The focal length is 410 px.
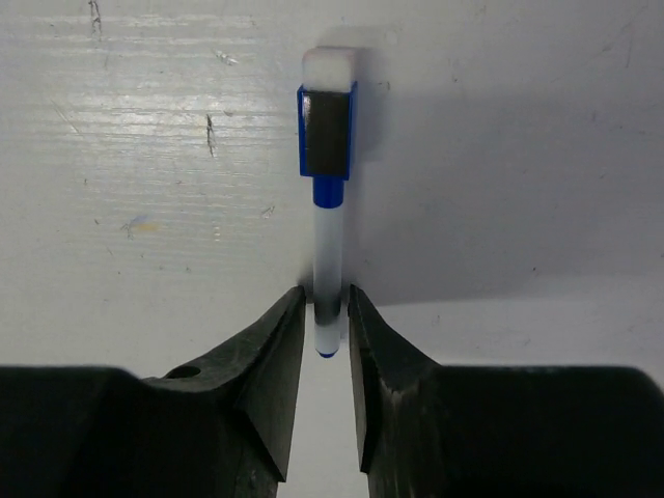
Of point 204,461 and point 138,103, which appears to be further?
point 138,103

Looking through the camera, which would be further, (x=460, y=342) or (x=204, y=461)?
(x=460, y=342)

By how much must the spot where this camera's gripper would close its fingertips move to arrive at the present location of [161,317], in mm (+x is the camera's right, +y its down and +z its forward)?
(-67, 10, 15)

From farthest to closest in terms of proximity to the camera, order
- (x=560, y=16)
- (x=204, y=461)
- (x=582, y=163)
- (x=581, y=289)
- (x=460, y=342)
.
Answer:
(x=460, y=342), (x=581, y=289), (x=582, y=163), (x=560, y=16), (x=204, y=461)

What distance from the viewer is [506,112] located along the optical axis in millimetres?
103

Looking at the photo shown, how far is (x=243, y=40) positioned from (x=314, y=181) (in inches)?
1.50

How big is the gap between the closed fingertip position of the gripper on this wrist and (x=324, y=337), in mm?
16

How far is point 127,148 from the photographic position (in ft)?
0.386

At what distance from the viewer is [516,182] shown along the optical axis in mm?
115

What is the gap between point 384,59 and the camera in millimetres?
97

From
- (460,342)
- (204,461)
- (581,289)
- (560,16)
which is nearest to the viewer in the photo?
(204,461)

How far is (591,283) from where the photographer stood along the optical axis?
13.6 cm

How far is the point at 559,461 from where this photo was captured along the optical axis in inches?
1.20

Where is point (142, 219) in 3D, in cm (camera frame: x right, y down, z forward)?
(-6.5, -0.9, 13.3)

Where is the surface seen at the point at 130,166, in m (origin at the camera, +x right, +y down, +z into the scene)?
(-0.063, -0.024, 0.121)

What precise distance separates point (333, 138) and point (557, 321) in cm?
10.9

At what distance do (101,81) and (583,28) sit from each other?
11.8 cm

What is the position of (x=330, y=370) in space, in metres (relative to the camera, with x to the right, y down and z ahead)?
(-0.004, 0.054, 0.178)

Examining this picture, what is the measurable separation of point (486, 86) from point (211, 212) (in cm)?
8.7

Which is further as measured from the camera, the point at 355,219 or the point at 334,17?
the point at 355,219

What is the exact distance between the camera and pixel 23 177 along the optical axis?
12.7 centimetres

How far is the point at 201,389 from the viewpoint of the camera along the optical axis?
6.2cm

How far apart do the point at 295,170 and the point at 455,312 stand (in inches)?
3.10

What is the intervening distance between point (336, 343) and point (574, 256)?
8.9 cm

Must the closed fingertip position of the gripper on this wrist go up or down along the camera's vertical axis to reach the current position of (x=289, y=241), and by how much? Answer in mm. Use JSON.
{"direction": "up", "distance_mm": 20}

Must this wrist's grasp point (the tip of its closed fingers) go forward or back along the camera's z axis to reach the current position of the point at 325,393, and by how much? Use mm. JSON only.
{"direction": "forward", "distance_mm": 40}

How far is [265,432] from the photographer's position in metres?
0.086
